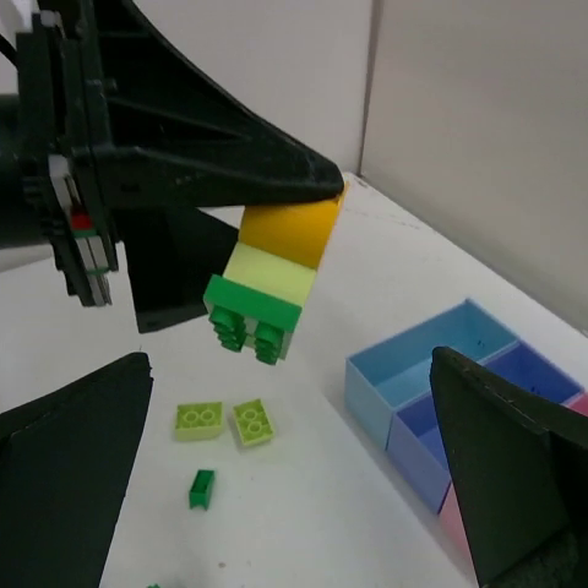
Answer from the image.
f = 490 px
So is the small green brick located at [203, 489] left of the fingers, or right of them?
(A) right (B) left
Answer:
(B)
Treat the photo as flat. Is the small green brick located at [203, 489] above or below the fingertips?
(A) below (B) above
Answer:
(A)
